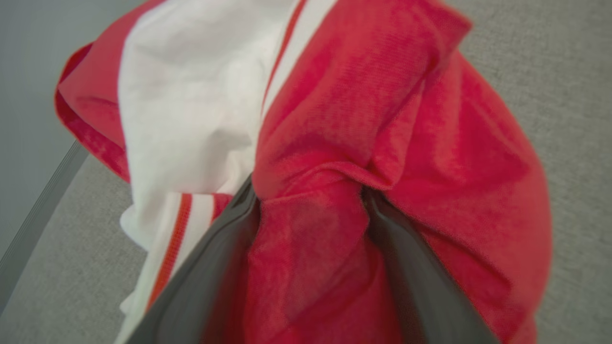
Prompt: what is distance of pixel [392, 218] to the camera
Response: About 7.9 centimetres.

Prompt: Pixel [77, 22] or pixel [237, 216]: which one is farther away from the camera?
Response: Pixel [77, 22].

Prompt: Seen from the camera, which is farther off, pixel [68, 35] or pixel [414, 280]?
Response: Pixel [68, 35].

Prompt: Find the distance between pixel [50, 71] and the camera.
Response: About 38.1 centimetres.

